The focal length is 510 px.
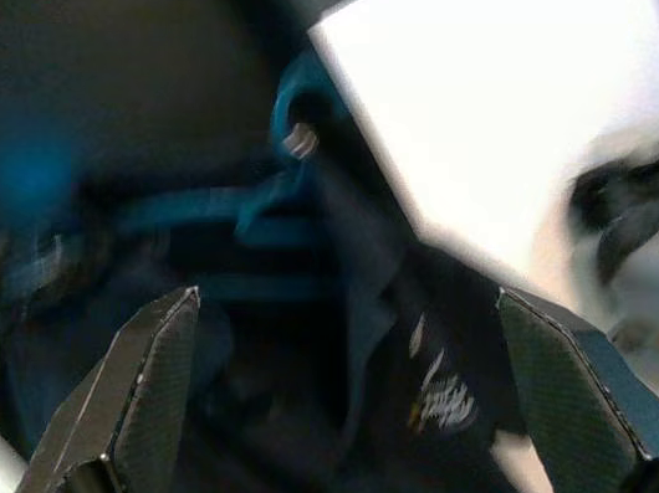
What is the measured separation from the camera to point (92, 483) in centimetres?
6.7

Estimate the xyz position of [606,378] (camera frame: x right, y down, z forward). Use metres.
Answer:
(0.042, 0.020, 0.077)

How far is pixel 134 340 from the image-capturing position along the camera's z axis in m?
0.089

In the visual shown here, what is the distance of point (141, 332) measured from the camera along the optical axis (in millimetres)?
92

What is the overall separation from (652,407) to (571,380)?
13 millimetres

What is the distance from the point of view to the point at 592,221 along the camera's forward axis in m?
1.028

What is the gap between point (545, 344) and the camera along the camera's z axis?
0.315ft

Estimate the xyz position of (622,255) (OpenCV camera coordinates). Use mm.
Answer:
(549, 16, 947)

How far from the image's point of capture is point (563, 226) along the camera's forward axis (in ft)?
3.518

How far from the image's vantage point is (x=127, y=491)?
72 mm

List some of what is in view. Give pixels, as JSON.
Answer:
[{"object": "blue hanger", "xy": [284, 199]}]

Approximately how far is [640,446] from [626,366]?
0.014m

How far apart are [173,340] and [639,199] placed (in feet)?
3.488

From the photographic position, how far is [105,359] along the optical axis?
86 millimetres
